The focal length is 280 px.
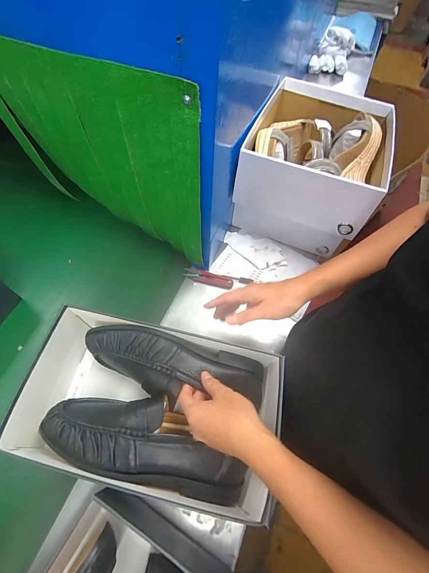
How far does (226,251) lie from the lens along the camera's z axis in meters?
0.63

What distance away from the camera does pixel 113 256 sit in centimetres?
62.0

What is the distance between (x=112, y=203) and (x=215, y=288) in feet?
0.86

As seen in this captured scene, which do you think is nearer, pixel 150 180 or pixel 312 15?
pixel 150 180

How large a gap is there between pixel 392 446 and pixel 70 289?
58.5 cm

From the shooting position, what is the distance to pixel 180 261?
1.987 ft

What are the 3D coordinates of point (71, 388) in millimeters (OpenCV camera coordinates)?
(-240, 169, 474)

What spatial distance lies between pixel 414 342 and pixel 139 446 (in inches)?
12.80

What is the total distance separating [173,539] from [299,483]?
0.22 meters

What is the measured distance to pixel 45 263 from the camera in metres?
0.62

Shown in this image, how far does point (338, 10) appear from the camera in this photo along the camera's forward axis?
3.874ft

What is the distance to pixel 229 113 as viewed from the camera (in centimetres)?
57.3

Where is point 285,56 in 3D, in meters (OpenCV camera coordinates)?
(0.323, -1.049, 1.275)

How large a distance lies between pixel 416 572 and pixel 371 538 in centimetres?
3.3

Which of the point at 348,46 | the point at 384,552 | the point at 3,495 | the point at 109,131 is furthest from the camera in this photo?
the point at 348,46

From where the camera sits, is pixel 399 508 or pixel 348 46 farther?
pixel 348 46

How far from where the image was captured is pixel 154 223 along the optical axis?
528 millimetres

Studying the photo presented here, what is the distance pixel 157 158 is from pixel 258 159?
166 mm

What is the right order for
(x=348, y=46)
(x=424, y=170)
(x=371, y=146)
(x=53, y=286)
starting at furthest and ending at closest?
(x=424, y=170), (x=348, y=46), (x=53, y=286), (x=371, y=146)

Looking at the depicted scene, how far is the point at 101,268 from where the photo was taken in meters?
0.61

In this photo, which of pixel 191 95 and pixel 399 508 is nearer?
pixel 399 508

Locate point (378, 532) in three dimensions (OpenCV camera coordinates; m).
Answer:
(0.142, 0.214, 0.258)

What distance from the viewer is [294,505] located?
10.88 inches
